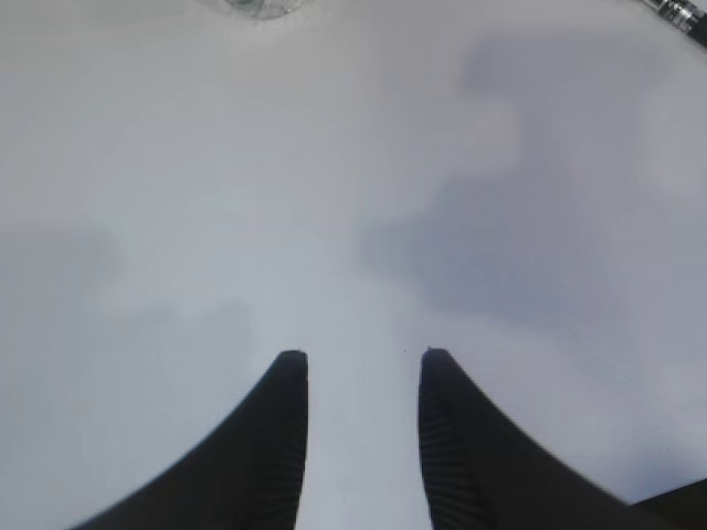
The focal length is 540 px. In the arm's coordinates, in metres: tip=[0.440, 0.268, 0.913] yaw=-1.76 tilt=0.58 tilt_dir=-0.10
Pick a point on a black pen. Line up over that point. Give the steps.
Black pen: at (693, 28)
Spot straight below the gripper: (378, 377)
Offset right in the image ≈ 0.157 m
Offset up in the image ≈ 0.170 m
Image right, in the arm's axes = (cos(yaw), sin(yaw)) = (cos(-1.76), sin(-1.76)) = (-0.188, -0.982)
Image up, in the arm's axes = (-sin(yaw), cos(yaw)) = (0.982, -0.188)
Move = offset right · image right + offset up · image up = 0.157 · (-0.188, -0.982) + 0.170 · (0.982, -0.188) = (0.137, -0.186) m
New position = tip + move = (0.440, 0.268) + (0.137, -0.186) = (0.577, 0.082) m
Distance to move = √(0.137² + (-0.186)²) = 0.231 m
Lined up to begin with (within 0.02 m)? 0.231 ≥ 0.02, so no
